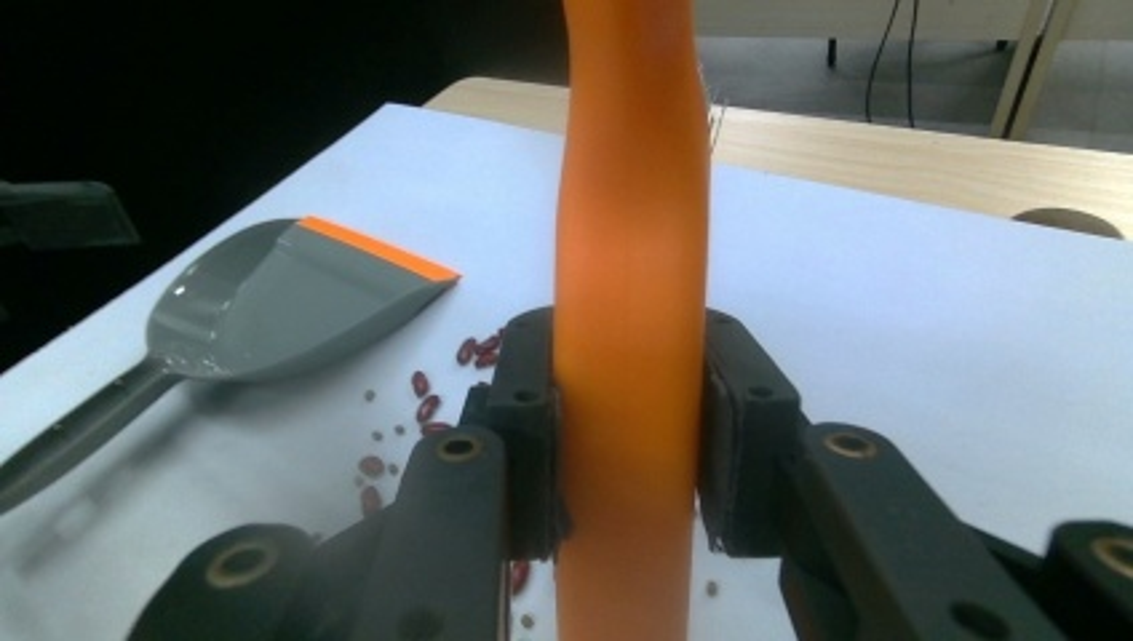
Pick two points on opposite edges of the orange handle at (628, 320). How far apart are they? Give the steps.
Physical size ~ 2.1 cm
Edges: (554, 318), (701, 322)
Size in pixels = sqrt((701 - 554)**2 + (322 - 318)**2) = 147 px
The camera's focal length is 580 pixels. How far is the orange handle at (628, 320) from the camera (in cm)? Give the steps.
Distance = focal length * physical size / size in pixels = 580 * 2.1 / 147 = 8.3 cm
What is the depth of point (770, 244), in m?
0.321
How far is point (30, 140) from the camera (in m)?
0.628
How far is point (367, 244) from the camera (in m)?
0.412
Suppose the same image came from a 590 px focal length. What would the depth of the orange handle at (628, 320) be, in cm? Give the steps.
Distance = focal length * physical size / size in pixels = 590 * 2.1 / 147 = 8.4 cm
